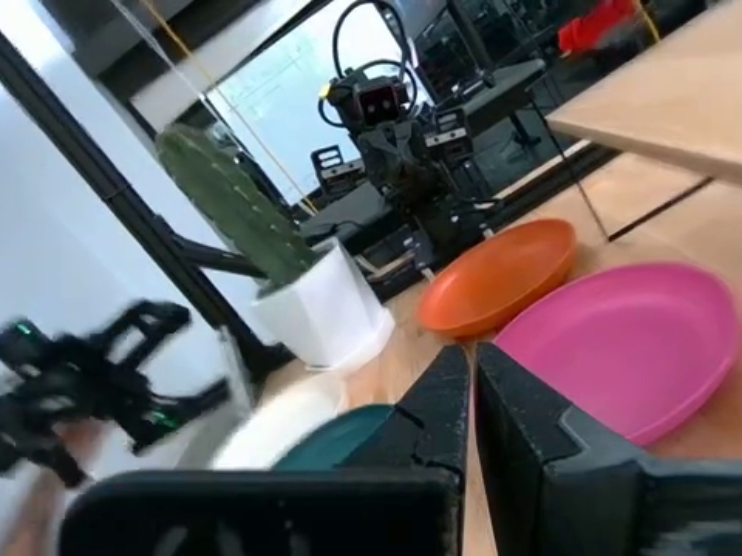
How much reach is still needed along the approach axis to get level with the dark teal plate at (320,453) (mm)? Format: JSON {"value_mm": 280}
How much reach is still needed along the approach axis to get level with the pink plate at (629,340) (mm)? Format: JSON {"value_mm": 238}
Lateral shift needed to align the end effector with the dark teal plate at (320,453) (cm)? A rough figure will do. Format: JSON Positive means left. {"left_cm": 10}
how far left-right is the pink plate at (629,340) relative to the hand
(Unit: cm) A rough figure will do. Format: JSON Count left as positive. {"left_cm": -14}
